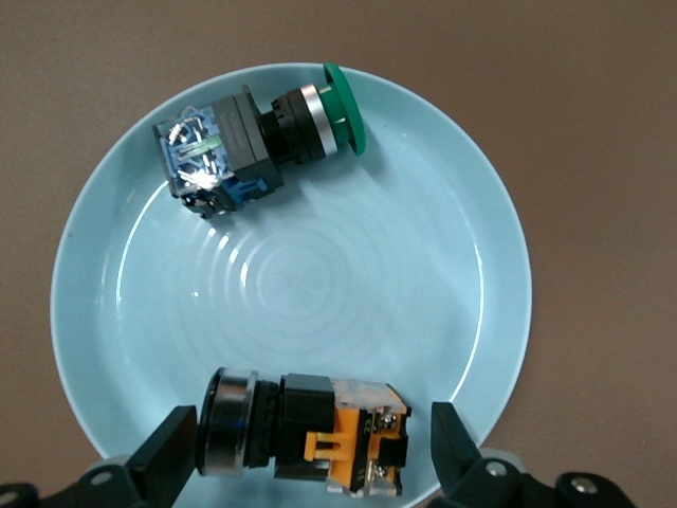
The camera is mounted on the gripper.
In the tool frame, the light blue plate near (317, 286) is offset from the fingertips by 0 cm right, 5 cm up and 1 cm forward.
The orange switch near (311, 437) lies roughly 4 cm from the fingertips.
